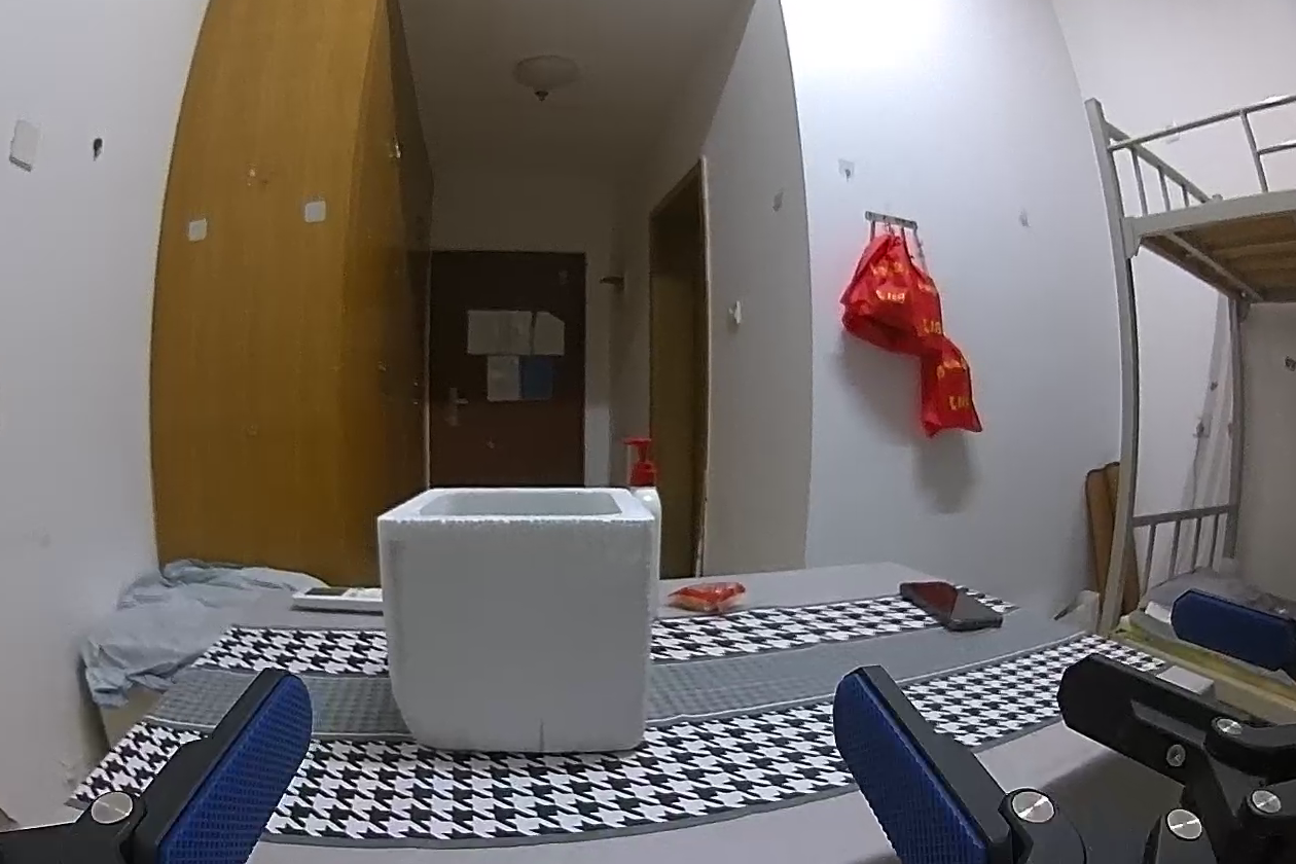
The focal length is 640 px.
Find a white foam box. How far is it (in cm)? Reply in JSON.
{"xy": [516, 599], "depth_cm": 39.1}
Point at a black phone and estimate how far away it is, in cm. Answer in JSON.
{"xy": [951, 604], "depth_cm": 65.8}
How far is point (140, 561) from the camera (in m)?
1.442
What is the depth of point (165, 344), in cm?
149.3
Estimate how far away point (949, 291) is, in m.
1.694
